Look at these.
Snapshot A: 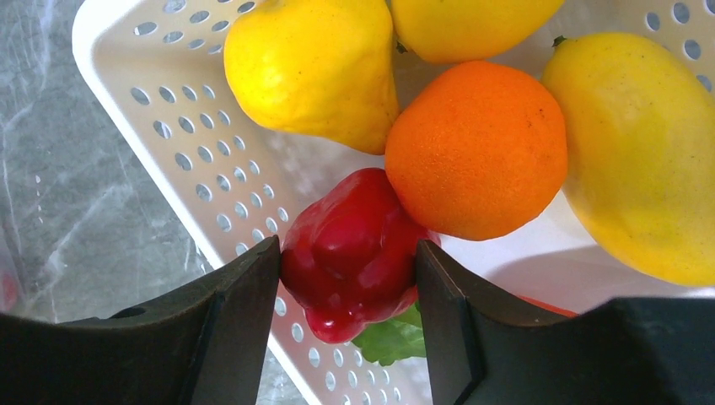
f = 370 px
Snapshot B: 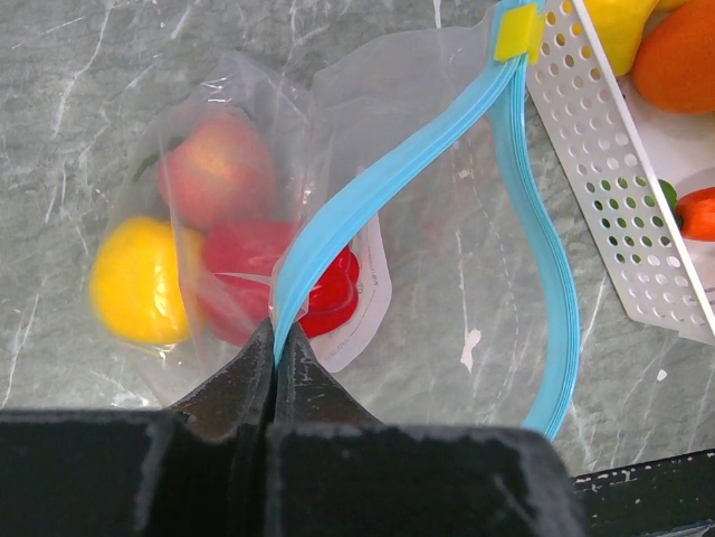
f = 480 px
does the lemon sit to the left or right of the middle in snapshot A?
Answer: right
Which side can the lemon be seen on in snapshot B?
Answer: left
